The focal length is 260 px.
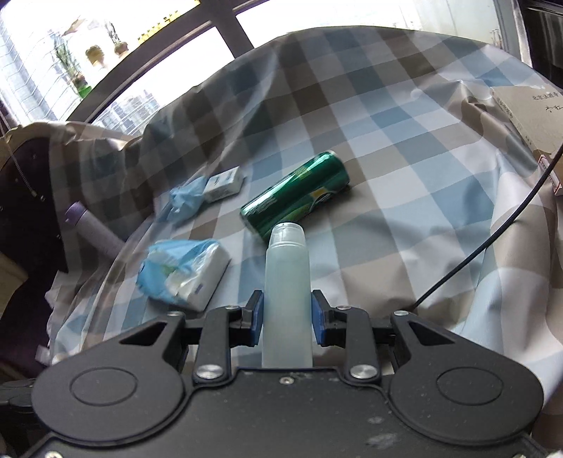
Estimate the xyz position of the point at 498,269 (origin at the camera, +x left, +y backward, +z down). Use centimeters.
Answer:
(-13.7, -12.9, 2.4)

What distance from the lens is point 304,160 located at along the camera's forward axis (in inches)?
17.35

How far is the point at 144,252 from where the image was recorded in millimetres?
492

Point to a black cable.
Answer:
(485, 245)

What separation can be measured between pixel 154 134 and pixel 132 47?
0.38m

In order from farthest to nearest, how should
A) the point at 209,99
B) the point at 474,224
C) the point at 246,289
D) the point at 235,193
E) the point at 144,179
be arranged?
the point at 144,179 > the point at 209,99 > the point at 235,193 > the point at 246,289 > the point at 474,224

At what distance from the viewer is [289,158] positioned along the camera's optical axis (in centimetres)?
46.7

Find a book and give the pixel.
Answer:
(531, 113)

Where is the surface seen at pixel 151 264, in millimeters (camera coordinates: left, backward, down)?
(190, -331, 43)

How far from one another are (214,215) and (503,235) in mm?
422

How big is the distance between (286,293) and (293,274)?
0.039ft

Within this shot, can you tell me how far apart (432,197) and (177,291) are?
1.020 ft

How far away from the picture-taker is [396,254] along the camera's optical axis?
0.783 feet

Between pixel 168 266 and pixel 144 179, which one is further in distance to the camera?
pixel 144 179

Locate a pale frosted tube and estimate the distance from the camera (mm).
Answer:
[287,275], 143 mm

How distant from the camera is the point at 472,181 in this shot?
0.24m

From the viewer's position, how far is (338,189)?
12.63 inches

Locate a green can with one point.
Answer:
(299, 196)

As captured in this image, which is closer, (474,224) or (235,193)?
(474,224)

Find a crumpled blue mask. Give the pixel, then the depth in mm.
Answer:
(185, 201), 475 mm

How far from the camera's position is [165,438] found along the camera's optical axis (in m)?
0.04

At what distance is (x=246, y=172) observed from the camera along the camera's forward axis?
0.50 metres

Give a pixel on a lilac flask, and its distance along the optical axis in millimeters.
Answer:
(92, 229), 529 millimeters
